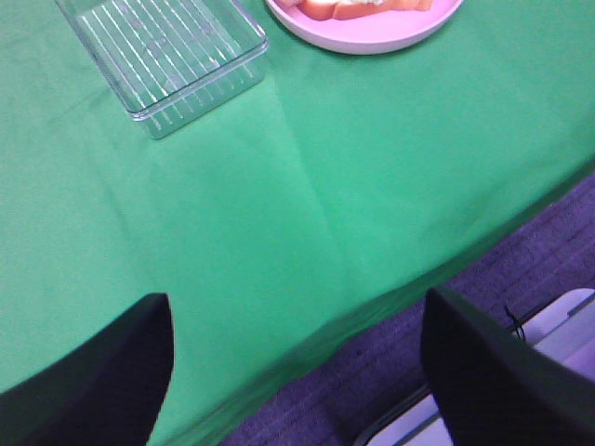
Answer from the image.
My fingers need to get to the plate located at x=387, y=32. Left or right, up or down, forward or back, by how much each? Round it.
Right: 4 inches, up: 3 inches, forward: 15 inches
